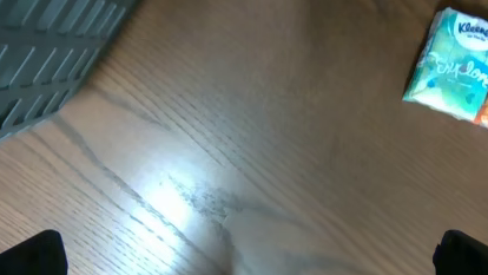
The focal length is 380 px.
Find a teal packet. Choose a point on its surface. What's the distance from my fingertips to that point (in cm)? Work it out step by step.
Where the fingertips would meet: pixel (243, 254), depth ≈ 9.5 cm
Teal packet: pixel (468, 41), depth ≈ 28.1 cm
Forward = object depth - fingertip depth = 28.1 - 9.5 = 18.6 cm
Right of the fingertips ≈ 16.5 cm
Down from the fingertips ≈ -9.1 cm
Straight-line distance = √(forward² + right² + down²) = √(18.6² + 16.5² + (-9.1)²) = 26.5 cm
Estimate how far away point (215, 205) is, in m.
0.34
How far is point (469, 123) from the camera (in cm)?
31.7
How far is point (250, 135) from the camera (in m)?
0.33
